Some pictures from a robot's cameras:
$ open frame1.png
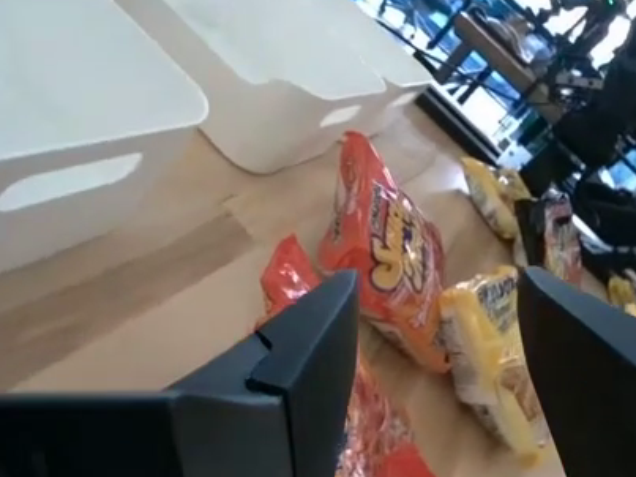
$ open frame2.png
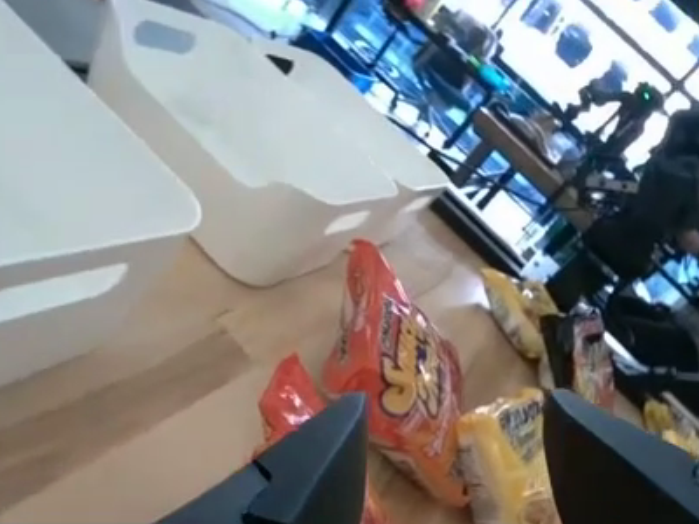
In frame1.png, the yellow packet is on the right.
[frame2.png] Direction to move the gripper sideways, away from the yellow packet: left.
